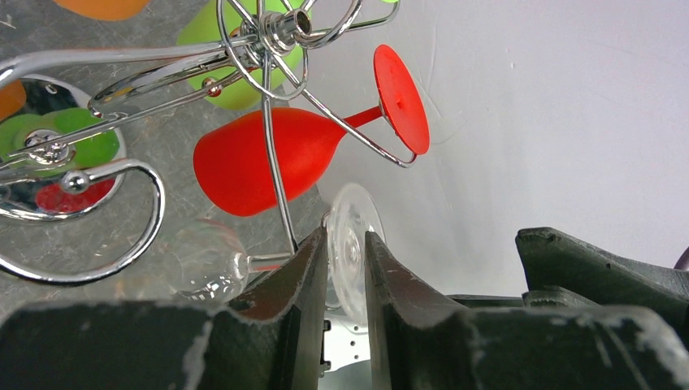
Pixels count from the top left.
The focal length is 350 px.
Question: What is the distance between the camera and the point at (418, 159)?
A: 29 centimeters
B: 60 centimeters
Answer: B

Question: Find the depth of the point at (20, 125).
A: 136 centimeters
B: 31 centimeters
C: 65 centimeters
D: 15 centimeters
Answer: B

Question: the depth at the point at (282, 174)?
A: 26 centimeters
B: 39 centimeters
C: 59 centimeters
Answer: A

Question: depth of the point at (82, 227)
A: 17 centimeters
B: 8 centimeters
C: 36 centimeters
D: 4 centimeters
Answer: C

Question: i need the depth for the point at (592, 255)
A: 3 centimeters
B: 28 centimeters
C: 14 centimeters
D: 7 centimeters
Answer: C

